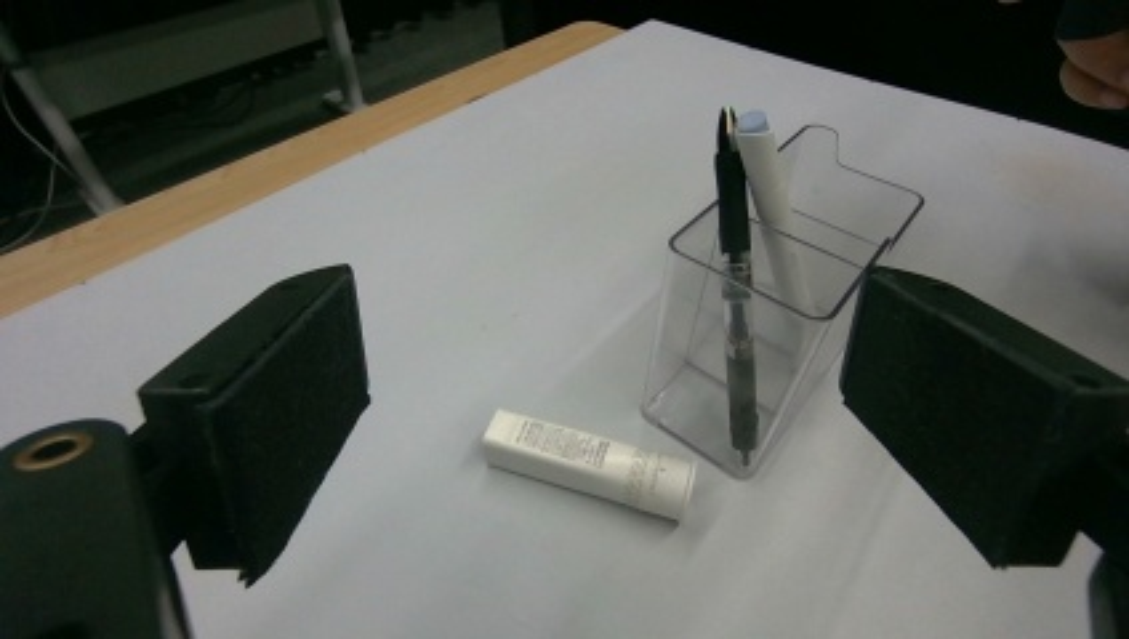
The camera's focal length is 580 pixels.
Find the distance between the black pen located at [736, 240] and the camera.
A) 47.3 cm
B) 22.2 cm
B

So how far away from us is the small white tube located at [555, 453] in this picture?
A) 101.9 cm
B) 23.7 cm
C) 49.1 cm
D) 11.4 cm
B

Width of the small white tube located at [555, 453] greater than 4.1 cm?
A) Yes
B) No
B

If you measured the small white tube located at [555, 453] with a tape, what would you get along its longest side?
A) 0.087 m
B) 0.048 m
A

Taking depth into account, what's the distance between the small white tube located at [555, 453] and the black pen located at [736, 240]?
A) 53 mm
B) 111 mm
B

